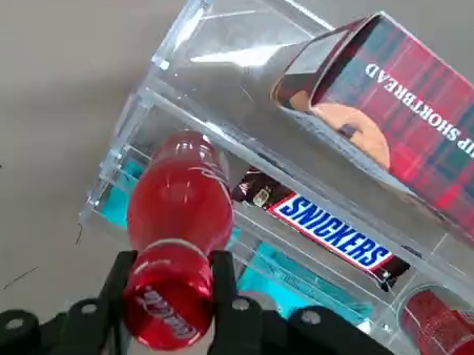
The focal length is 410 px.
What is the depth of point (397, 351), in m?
0.40
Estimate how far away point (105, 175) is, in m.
0.36
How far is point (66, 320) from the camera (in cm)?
10.3
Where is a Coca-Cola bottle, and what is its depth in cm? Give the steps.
Position in the image: (178, 208)
Opposite edges: (129, 239), (225, 244)
Span in the image = √((225 − 129)² + (244 − 239)²) = 96 px
Real span ≈ 4.0 cm
Depth = focal length × real span ÷ span in the image = 410 × 4.0 ÷ 96 = 17.1 cm
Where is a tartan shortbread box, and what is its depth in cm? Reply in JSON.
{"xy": [419, 119], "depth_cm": 13.5}
